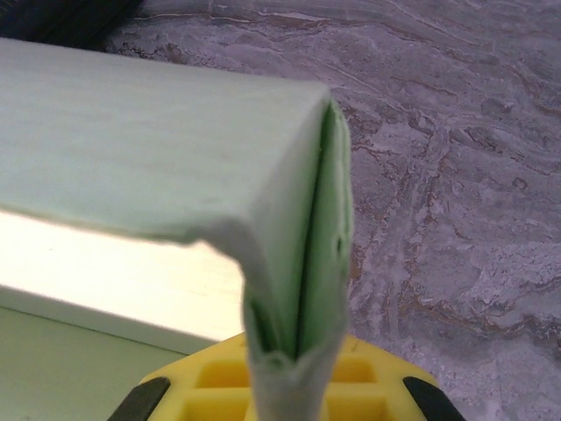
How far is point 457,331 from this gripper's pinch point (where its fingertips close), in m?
0.233

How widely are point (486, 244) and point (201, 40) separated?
12.40 inches

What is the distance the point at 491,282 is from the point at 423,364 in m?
0.091

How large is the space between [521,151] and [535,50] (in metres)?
0.124

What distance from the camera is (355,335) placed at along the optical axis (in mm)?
261

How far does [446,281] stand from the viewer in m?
0.280

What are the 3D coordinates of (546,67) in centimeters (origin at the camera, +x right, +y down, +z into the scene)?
(27.4, -14.8, 35.1)

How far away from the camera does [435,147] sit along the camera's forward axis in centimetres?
31.3

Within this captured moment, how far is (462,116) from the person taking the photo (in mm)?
325

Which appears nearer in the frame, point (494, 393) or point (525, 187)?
point (494, 393)

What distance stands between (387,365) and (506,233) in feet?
0.948

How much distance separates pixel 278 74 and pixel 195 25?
0.092 meters

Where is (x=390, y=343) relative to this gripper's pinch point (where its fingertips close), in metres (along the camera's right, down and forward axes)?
(0.083, 0.067, 0.169)

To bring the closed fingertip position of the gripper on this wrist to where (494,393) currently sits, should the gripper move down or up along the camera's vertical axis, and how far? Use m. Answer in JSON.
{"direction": "down", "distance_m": 0.105}

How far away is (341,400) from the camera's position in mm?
59

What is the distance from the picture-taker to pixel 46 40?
251 mm

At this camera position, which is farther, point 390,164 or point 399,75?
point 399,75

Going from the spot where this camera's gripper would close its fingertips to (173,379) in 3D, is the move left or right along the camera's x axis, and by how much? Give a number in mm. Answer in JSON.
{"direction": "left", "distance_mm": 21}

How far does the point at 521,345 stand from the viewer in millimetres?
272

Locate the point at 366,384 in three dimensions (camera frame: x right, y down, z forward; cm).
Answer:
(1.5, 3.1, 6.2)

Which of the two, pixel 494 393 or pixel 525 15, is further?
pixel 525 15

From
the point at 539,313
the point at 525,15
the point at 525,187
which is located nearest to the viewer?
the point at 539,313

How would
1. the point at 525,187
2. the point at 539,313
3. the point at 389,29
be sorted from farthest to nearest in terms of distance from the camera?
the point at 389,29, the point at 525,187, the point at 539,313

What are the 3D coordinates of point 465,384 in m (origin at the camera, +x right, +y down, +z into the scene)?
(0.141, 0.133, 0.260)

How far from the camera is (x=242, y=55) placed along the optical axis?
0.319 m

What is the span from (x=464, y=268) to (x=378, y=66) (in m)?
0.203

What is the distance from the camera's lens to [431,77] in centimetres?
33.4
